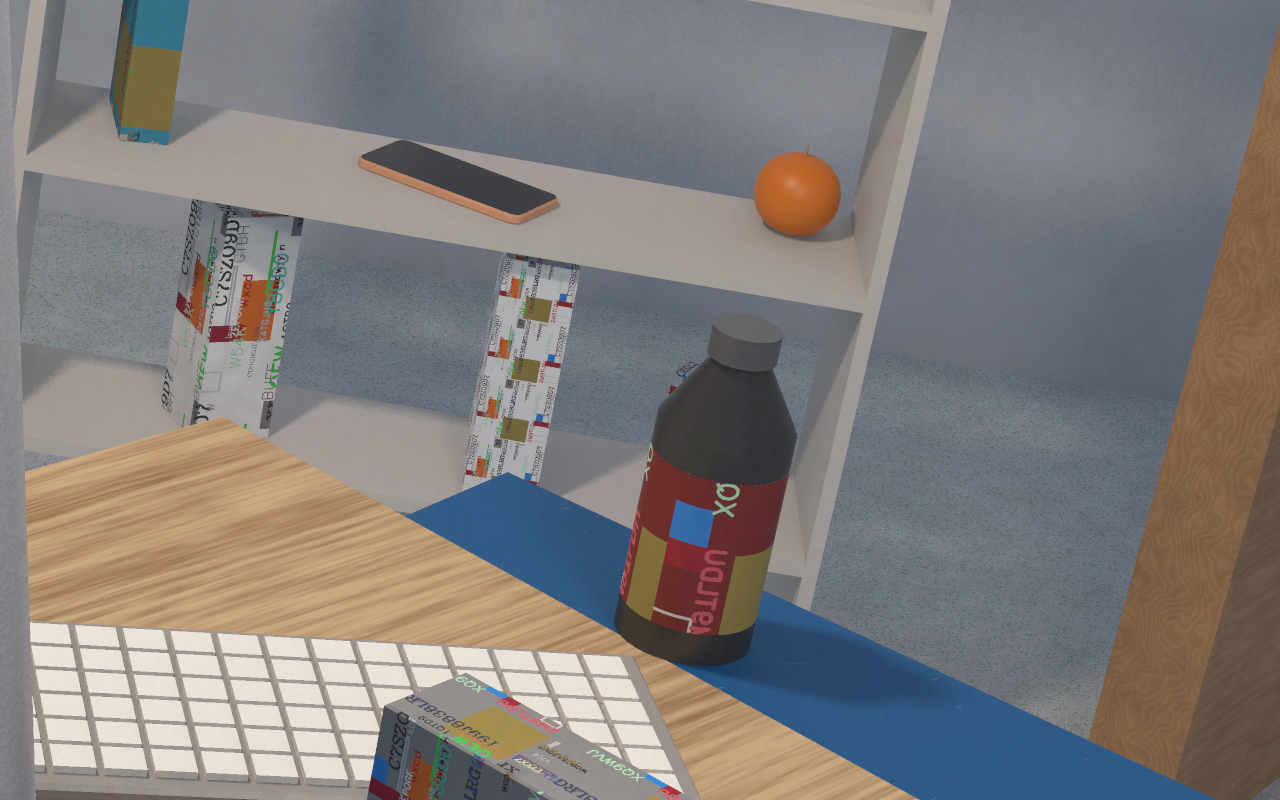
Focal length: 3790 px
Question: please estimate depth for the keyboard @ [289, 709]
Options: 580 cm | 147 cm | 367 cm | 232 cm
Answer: 147 cm

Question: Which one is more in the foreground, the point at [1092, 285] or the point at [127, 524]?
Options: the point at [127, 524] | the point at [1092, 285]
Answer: the point at [127, 524]

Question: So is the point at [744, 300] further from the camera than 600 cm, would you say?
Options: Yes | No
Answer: No

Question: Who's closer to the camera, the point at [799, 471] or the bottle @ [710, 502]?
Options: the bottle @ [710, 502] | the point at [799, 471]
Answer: the bottle @ [710, 502]

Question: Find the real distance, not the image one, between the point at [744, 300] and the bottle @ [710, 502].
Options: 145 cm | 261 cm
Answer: 261 cm

